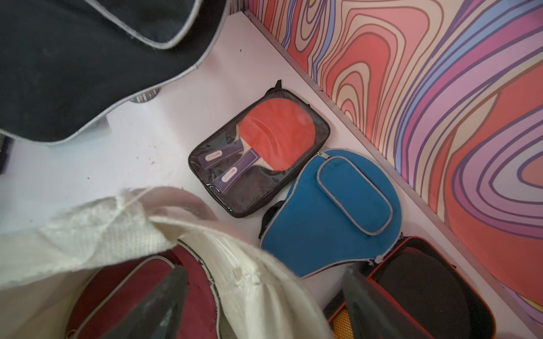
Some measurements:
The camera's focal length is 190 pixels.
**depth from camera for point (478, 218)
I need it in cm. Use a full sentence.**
Measured from the camera, point (478, 218) is 35.4 centimeters away.

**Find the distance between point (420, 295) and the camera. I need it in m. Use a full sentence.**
Point (420, 295) has a depth from the camera of 0.310 meters.

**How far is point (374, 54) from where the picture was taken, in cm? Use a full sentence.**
In this image, the depth of point (374, 54) is roughly 36.9 centimeters.

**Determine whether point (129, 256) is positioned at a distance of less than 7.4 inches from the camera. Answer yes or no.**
Yes

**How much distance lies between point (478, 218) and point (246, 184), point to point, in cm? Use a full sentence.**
The vector from point (478, 218) to point (246, 184) has a length of 43.8 centimeters.

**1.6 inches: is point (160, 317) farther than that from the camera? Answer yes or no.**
Yes

